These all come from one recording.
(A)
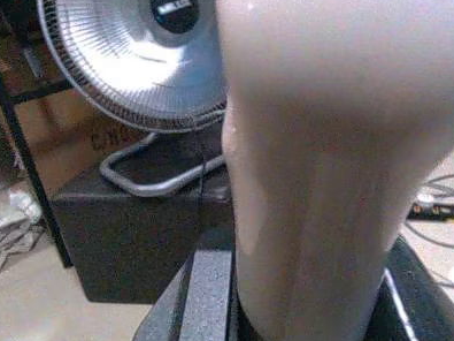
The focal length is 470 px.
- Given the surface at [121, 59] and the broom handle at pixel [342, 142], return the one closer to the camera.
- the broom handle at pixel [342, 142]
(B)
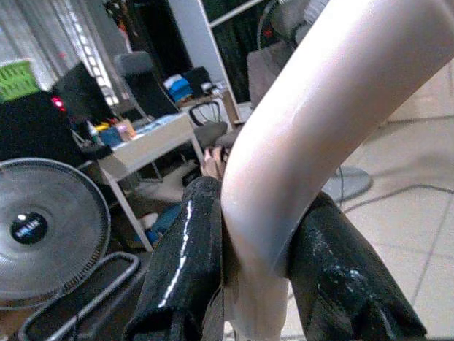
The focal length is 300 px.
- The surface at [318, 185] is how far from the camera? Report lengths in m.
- 0.065 meters
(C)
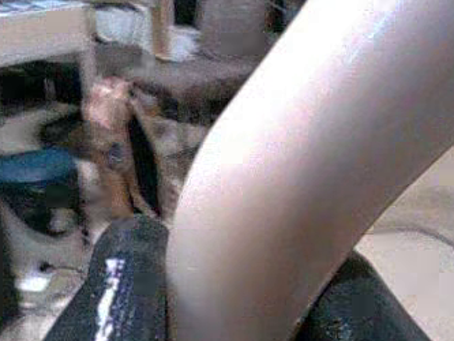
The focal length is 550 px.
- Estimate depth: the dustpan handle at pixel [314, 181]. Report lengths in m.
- 0.062 meters
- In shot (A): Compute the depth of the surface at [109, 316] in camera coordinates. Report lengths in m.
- 0.999 meters
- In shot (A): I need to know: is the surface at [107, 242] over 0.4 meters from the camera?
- yes
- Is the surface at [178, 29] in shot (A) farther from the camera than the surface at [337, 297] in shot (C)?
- yes
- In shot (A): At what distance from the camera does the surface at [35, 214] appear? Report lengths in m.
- 1.243 meters
